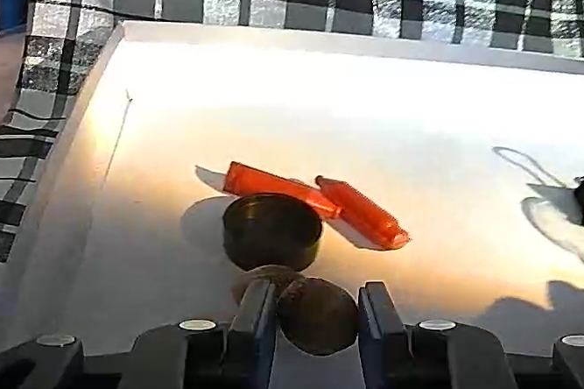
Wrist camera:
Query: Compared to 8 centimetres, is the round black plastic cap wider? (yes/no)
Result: No
